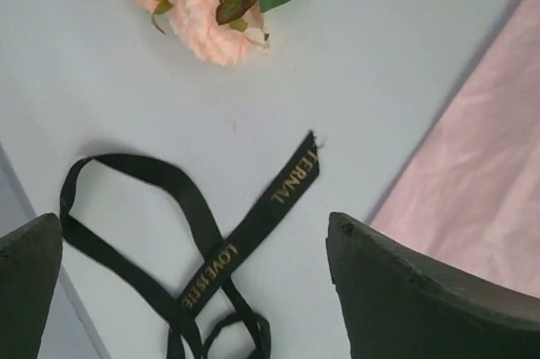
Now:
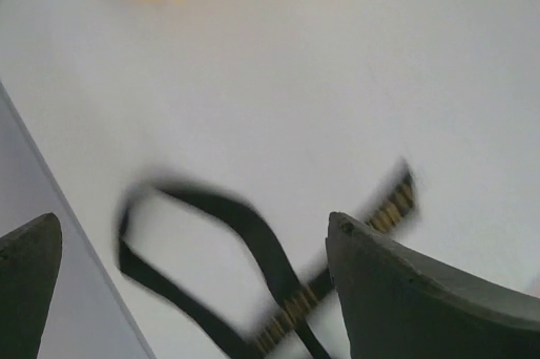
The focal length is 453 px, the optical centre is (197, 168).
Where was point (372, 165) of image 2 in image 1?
[283, 133]
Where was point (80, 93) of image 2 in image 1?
[34, 73]
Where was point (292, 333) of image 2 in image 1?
[219, 290]
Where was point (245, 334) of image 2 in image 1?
[176, 293]
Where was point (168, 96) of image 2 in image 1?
[114, 75]
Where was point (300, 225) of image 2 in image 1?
[226, 189]
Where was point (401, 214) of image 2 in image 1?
[307, 175]
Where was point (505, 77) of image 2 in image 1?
[382, 59]
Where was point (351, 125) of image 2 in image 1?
[267, 99]
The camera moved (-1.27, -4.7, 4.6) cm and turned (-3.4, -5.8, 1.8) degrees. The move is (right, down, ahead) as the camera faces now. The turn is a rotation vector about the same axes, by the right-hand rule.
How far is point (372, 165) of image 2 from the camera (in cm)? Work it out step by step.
In image 1: (283, 133)
Lens distortion: small
With the camera's turn undone = (283, 133) rotated by (3.4, 5.8, -1.8) degrees = (331, 101)
Disparity in y = 101 − 165 = -64 px
Pixels from centre = 101 − 168 = -67 px
Depth = (focal length × move down − pixels from centre × move ahead) ÷ disparity = (453 × (-4.7) − (-67) × 4.6) ÷ (-64) = (-2129.1 − (-308.2)) ÷ (-64) = -1820.9 ÷ (-64) = 28.5 cm
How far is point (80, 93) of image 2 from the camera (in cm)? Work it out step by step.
In image 1: (34, 73)
Lens distortion: small
With the camera's turn undone = (34, 73) rotated by (3.4, 5.8, -1.8) degrees = (79, 52)
Disparity in y = 52 − 93 = -41 px
Pixels from centre = 52 − 168 = -116 px
Depth = (focal length × move down − pixels from centre × move ahead) ÷ disparity = (453 × (-4.7) − (-116) × 4.6) ÷ (-41) = (-2129.1 − (-533.6)) ÷ (-41) = -1595.5 ÷ (-41) = 38.9 cm
